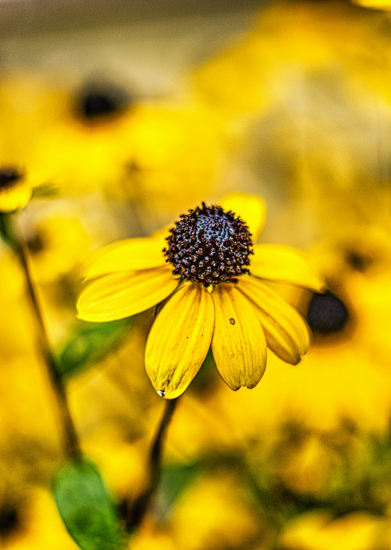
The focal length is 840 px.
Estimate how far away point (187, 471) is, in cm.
17.7
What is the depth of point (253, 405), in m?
0.19
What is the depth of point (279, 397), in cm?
19.1
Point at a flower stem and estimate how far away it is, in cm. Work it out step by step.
Pixel: (153, 469)
Edge pixels: (132, 529), (173, 400)
Size in pixels = sqrt((173 - 132)^2 + (529 - 400)^2) = 135 px
Physical size: about 2.5 cm
Distance from the camera = focal length * physical size / size in pixels = 840 * 2.5 / 135 = 15.6 cm
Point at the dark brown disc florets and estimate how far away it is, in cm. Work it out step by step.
Pixel: (210, 246)
Edge pixels: (169, 244), (250, 247)
Size in pixels = sqrt((250 - 169)^2 + (247 - 244)^2) = 81 px
Physical size: about 1.4 cm
Distance from the camera = focal length * physical size / size in pixels = 840 * 1.4 / 81 = 14.5 cm
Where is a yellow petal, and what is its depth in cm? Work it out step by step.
Pixel: (179, 340)
Edge pixels: (162, 396), (198, 284)
Size in pixels = sqrt((198 - 162)^2 + (396 - 284)^2) = 118 px
Physical size: about 1.9 cm
Distance from the camera = focal length * physical size / size in pixels = 840 * 1.9 / 118 = 13.5 cm
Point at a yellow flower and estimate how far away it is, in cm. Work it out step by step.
Pixel: (205, 296)
Edge pixels: (87, 286), (319, 288)
Size in pixels = sqrt((319 - 87)^2 + (288 - 286)^2) = 232 px
Physical size: about 4.0 cm
Distance from the camera = focal length * physical size / size in pixels = 840 * 4.0 / 232 = 14.5 cm
